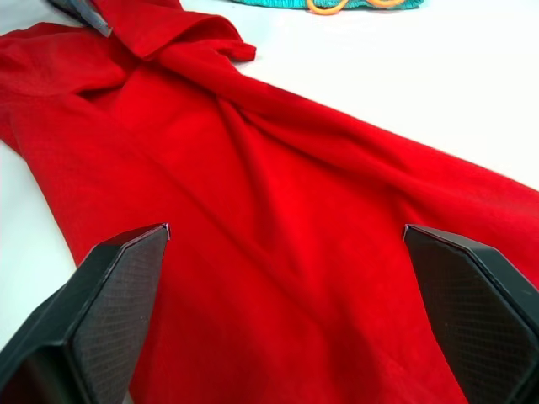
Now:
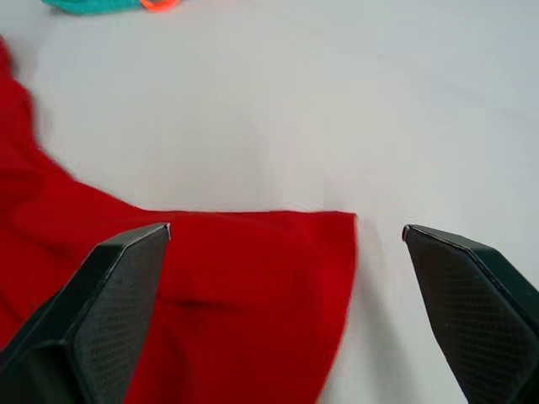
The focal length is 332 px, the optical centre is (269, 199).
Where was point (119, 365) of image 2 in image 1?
on the gripper
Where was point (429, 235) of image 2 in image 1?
on the gripper
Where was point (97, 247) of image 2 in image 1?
on the gripper
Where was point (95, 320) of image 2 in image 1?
on the gripper
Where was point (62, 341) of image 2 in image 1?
on the gripper
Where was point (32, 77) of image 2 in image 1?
hidden
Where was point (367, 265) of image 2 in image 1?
out of view
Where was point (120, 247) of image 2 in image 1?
on the gripper
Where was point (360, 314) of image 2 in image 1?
out of view
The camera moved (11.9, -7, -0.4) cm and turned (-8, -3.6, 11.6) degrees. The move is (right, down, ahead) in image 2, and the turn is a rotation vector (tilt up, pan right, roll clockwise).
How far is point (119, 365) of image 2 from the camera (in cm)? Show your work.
Match in image 1: it moves with the camera, so can't triangulate
Depth ≈ 6.7 cm
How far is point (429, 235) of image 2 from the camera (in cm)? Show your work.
Match in image 1: it moves with the camera, so can't triangulate
Depth ≈ 9.1 cm
